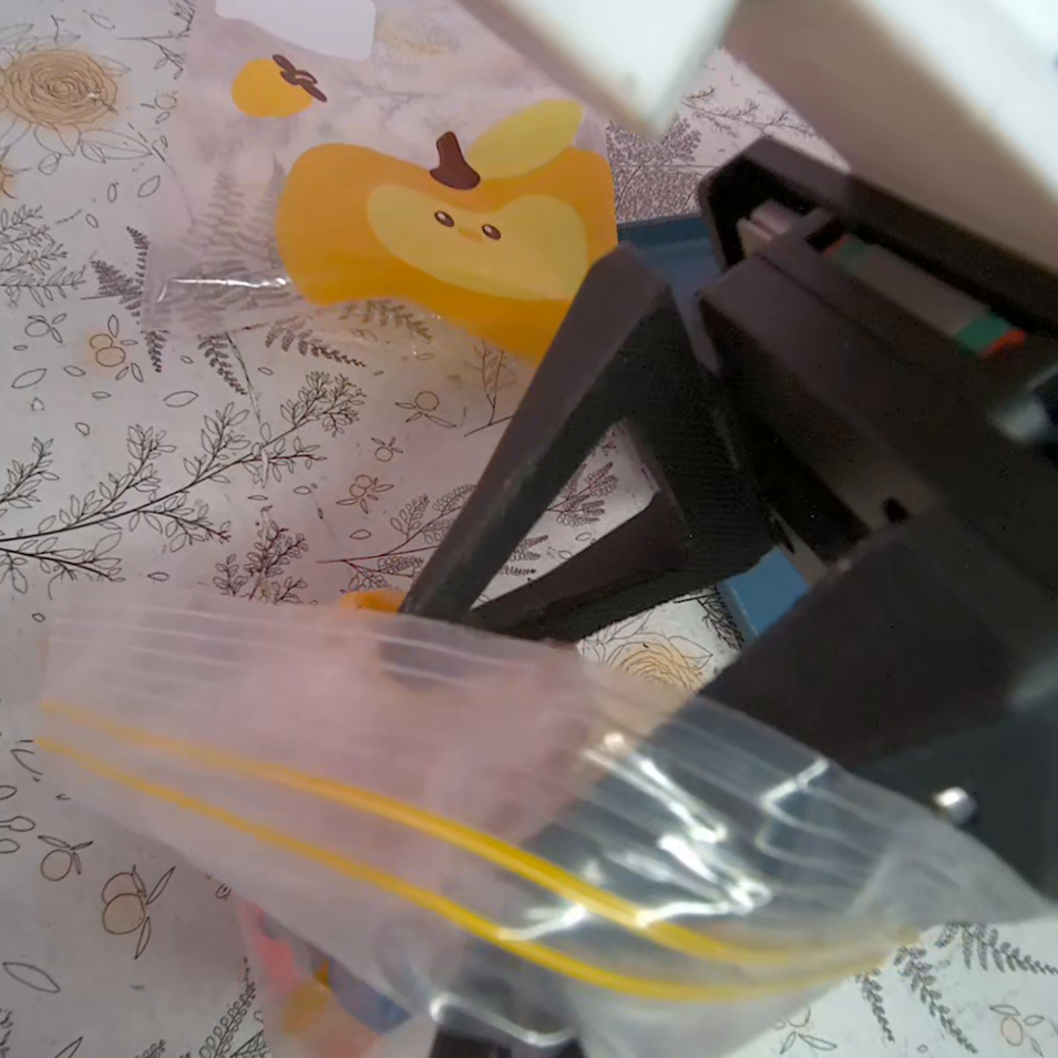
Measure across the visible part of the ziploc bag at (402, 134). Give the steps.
True size ≈ 17.5 cm
Edges: (177, 94), (608, 171)
Apparent size = √((608 − 177)² + (171 − 94)²) = 438 px
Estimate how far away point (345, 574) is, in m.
0.235
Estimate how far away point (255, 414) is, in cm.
25.1
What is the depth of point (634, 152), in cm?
35.9
